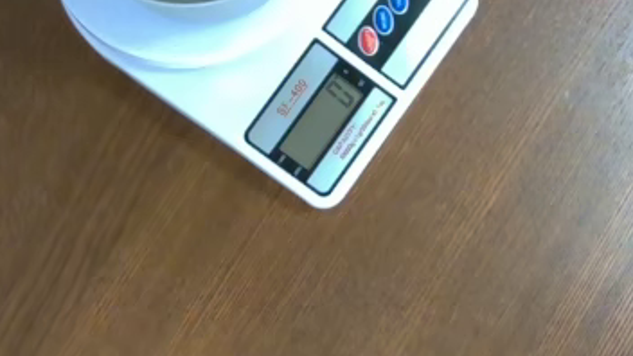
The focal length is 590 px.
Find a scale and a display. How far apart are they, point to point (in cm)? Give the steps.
Scale: at (297, 76), depth ~ 31.3 cm
Display: at (313, 130), depth ~ 31.4 cm
Offset across the image ~ 3.0 cm
Depth offset = 31.4 - 31.3 = 0.1 cm
Total distance = sqrt(offset across the image**2 + depth offset**2) = sqrt(3.0**2 + 0.1**2) = 3.0 cm
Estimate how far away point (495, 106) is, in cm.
33.5
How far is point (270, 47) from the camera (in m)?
0.313
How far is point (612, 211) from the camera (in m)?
0.330
